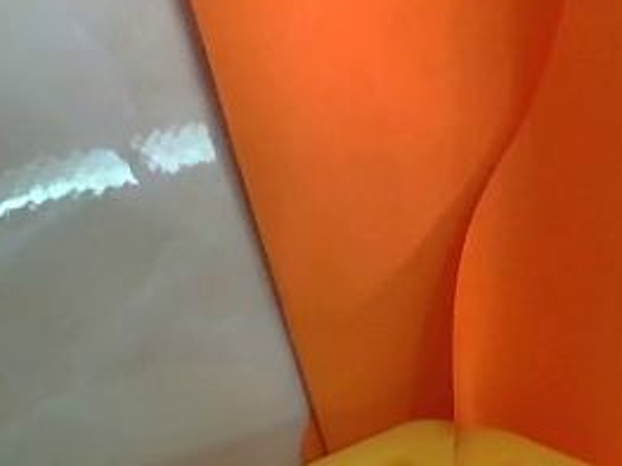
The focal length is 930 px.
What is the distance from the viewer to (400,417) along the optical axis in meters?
0.096

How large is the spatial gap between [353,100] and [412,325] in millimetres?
23

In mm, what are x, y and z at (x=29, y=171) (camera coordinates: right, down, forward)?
(-22, -5, 79)

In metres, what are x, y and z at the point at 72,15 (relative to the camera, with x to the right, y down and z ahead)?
(-0.020, -0.018, 0.080)

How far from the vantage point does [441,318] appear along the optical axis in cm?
9.5

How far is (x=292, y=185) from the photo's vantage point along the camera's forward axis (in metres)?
0.089

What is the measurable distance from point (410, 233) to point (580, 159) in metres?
0.019

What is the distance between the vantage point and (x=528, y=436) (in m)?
0.093

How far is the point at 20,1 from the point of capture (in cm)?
7.7

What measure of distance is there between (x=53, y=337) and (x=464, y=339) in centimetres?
3.9

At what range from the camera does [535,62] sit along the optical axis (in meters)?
0.090

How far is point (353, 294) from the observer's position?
3.65 inches

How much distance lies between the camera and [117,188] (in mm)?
83

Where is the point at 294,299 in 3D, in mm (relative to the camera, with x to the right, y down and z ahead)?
(-1, 6, 92)

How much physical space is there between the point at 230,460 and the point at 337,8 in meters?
0.043

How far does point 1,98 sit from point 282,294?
0.102ft

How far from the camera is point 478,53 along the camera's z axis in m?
0.090
